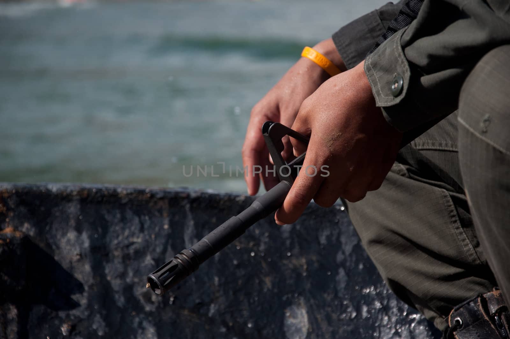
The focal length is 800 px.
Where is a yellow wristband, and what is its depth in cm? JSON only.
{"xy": [320, 61], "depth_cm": 85.3}
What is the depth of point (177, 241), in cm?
95.8
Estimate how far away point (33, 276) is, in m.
0.94
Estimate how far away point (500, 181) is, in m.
0.57
